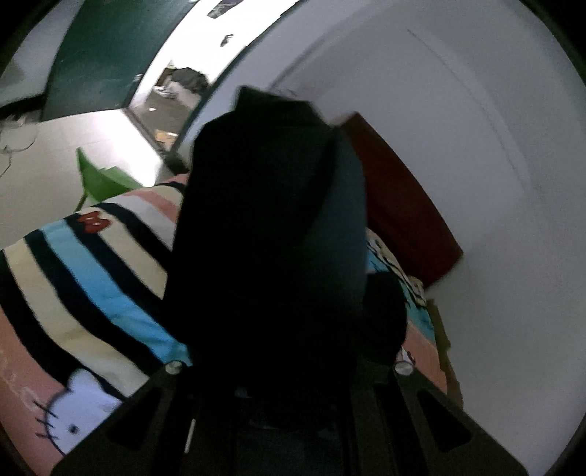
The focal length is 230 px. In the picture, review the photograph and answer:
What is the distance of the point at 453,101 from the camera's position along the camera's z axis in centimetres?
114.1

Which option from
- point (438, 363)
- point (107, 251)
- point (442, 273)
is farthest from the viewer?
point (442, 273)

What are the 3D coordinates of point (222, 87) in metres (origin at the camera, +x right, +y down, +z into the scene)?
(-0.353, -0.835, 0.925)

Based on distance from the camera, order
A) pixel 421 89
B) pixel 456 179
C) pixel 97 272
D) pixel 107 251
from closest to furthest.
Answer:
pixel 97 272 < pixel 107 251 < pixel 421 89 < pixel 456 179

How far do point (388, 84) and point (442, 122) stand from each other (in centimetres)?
51.7

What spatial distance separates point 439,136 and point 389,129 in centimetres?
42.9

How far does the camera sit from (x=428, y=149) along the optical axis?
4.495ft

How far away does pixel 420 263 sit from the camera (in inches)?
63.48

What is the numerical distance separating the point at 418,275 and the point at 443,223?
47.5 cm

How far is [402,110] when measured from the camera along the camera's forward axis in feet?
4.30

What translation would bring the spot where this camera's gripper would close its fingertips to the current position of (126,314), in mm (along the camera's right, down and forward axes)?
(-215, 55, 100)

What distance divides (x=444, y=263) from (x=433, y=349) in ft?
2.69

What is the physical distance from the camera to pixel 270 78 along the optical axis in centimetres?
86.9

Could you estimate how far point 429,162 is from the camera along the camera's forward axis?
1.41m

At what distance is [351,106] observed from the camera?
139.5 cm

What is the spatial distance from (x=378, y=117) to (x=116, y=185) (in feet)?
5.44

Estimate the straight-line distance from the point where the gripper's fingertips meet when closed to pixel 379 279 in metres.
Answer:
0.51

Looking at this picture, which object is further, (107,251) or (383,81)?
(383,81)

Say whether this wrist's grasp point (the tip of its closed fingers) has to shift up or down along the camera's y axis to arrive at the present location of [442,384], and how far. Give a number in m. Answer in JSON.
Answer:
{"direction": "down", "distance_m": 0.709}

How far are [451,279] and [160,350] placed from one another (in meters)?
2.00

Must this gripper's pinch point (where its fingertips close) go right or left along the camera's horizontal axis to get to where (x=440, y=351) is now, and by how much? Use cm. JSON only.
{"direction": "right", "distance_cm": 97.3}

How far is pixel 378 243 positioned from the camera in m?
1.50

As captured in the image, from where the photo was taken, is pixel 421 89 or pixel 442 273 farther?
pixel 442 273

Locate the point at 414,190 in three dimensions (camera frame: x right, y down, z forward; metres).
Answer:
(0.911, -0.414, 1.443)

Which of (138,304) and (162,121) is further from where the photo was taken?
(162,121)

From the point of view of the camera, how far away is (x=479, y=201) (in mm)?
1381

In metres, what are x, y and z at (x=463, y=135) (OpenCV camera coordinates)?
(1.384, -0.889, 1.227)
